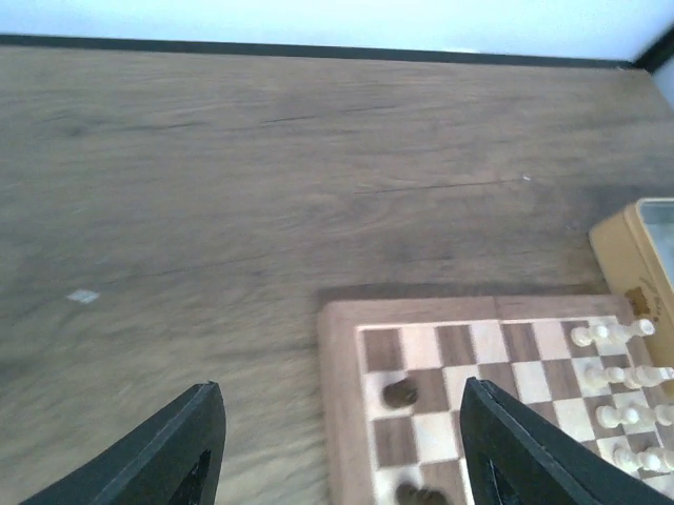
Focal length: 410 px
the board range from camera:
327 mm
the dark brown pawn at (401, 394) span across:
16 mm
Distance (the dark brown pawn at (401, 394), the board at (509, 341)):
113 mm
